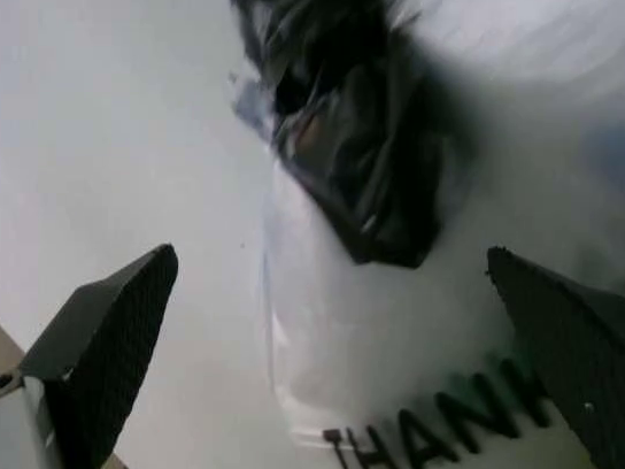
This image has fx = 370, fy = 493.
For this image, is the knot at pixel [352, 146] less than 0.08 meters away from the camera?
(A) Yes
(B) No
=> B
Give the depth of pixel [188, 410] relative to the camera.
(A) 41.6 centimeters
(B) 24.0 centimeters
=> A
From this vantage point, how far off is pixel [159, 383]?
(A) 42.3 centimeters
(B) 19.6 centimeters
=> A
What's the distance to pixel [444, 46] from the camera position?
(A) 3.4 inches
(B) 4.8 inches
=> B
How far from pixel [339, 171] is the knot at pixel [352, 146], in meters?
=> 0.008 meters
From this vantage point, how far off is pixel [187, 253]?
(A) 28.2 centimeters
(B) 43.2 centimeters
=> A
